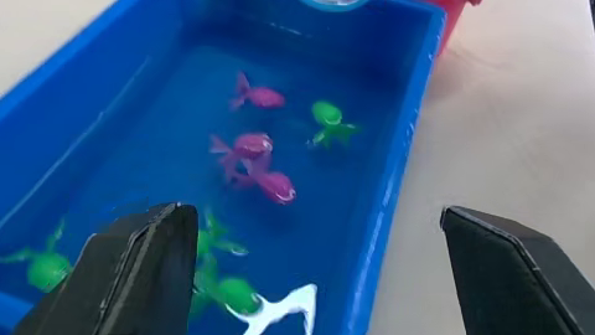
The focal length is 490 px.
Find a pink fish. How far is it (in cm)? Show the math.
Pixel: (251, 147)
Endpoints: (221, 158), (271, 155)
Size in the image = sqrt((271 - 221)^2 + (158 - 155)^2) = 50 px
Real size: about 3.1 cm
Depth = focal length * real size / size in the image = 490 * 3.1 / 50 = 30.4 cm
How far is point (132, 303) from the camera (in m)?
0.061
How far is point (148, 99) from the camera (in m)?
0.342
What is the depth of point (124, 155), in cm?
30.4
